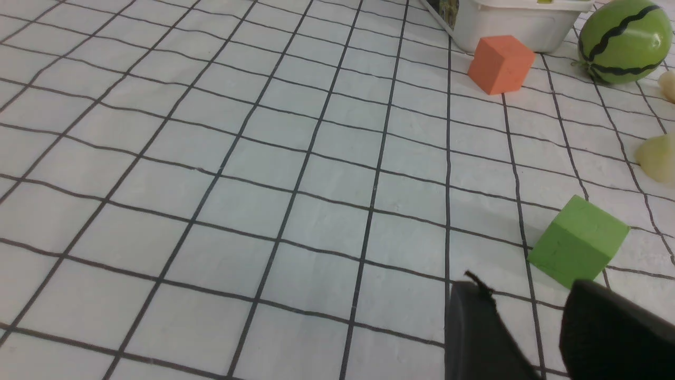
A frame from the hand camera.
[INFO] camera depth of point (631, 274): 29.1 centimetres
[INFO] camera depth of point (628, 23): 41.7 centimetres
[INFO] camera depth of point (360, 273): 25.3 centimetres
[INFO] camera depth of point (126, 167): 27.7 centimetres
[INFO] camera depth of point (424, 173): 32.6 centimetres
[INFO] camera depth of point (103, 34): 38.0 centimetres
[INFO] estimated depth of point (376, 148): 33.6 centimetres
